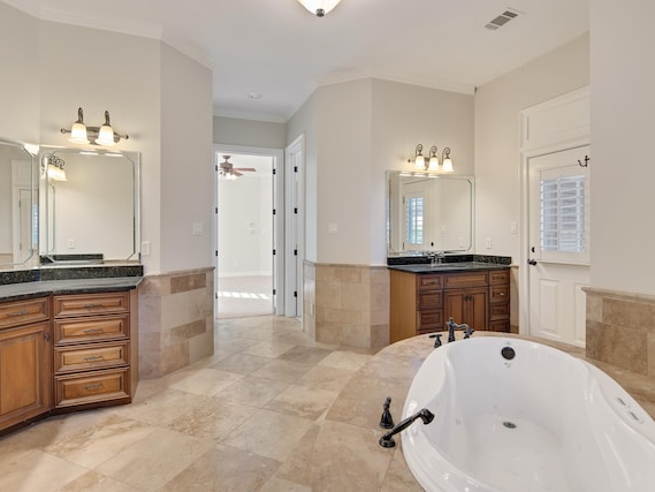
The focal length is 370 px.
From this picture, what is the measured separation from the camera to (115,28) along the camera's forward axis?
3013 mm

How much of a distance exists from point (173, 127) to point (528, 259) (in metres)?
3.67

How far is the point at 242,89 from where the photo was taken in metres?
4.34

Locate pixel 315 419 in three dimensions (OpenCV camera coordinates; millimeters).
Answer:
(-73, 1146, 2424)

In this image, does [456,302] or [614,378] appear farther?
[456,302]

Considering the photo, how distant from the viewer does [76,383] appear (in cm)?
253

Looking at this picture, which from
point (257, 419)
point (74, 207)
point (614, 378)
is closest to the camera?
point (614, 378)

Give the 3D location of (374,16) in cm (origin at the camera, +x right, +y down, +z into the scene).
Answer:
(38, -183, 293)

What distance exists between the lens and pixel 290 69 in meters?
3.85

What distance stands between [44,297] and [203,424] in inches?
51.8

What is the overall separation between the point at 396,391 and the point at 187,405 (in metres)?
1.64

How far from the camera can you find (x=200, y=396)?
2790mm

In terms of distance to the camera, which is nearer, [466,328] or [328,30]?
[466,328]

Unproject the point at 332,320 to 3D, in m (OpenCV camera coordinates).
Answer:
(0.06, 0.83, 4.09)

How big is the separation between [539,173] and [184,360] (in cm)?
387

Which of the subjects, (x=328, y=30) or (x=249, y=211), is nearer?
(x=328, y=30)

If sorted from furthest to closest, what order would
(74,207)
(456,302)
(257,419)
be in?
1. (456,302)
2. (74,207)
3. (257,419)

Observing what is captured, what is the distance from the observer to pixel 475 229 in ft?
14.3

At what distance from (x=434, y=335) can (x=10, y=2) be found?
3893 millimetres

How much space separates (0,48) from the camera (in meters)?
2.66

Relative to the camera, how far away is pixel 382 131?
392 centimetres

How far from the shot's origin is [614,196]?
6.94ft

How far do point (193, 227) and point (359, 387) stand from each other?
237cm
